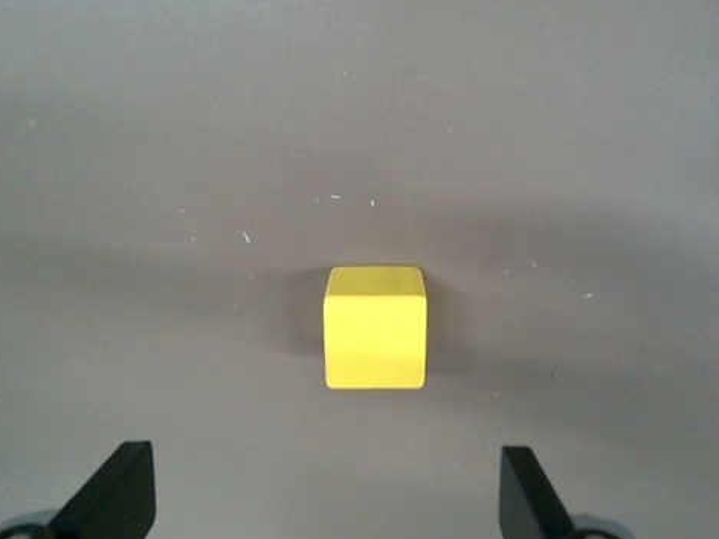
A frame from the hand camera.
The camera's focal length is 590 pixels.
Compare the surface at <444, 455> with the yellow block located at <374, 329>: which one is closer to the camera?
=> the yellow block located at <374, 329>
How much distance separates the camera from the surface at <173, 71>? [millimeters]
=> ~304 millimeters
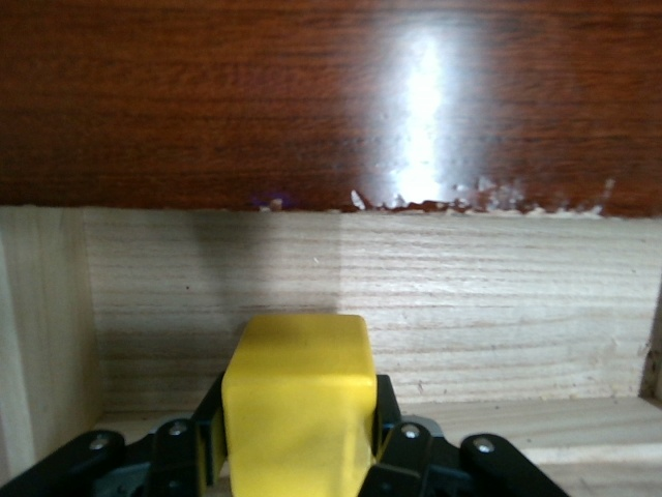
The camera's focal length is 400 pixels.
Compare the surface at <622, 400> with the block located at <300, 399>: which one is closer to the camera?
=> the block located at <300, 399>
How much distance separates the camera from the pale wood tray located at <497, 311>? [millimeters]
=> ~210 millimeters
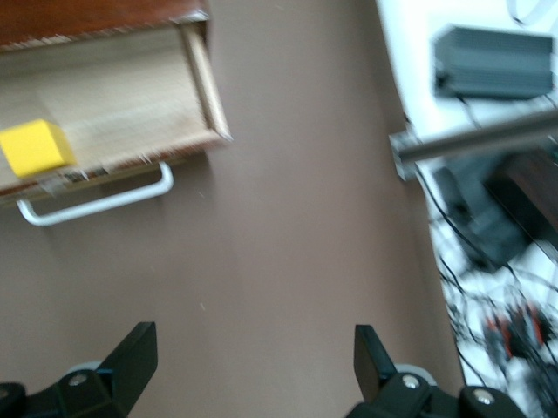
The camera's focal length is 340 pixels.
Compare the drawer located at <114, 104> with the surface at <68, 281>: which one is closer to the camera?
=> the drawer located at <114, 104>
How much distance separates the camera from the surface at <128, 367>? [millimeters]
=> ~122 millimeters
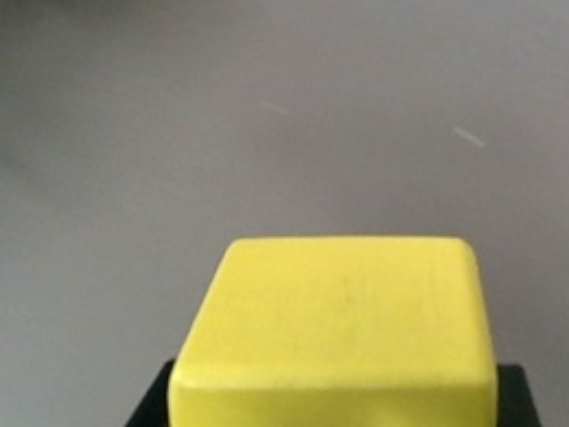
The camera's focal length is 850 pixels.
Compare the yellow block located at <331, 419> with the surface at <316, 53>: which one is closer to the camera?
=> the yellow block located at <331, 419>
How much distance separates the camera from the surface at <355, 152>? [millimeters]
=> ~445 millimeters
